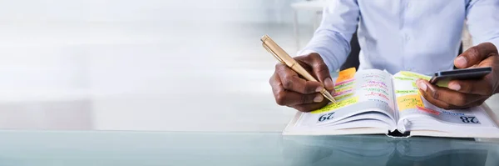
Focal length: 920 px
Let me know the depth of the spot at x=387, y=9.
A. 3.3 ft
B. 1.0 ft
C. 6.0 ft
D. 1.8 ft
C
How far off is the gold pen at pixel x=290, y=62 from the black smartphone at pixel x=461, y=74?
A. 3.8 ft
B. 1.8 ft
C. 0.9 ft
C
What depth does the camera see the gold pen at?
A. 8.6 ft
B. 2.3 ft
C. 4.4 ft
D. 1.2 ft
C
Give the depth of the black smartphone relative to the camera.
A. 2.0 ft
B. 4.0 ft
B
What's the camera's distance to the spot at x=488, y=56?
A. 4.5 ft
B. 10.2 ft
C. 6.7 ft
A
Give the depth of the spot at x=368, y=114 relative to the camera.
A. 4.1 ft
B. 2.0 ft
A
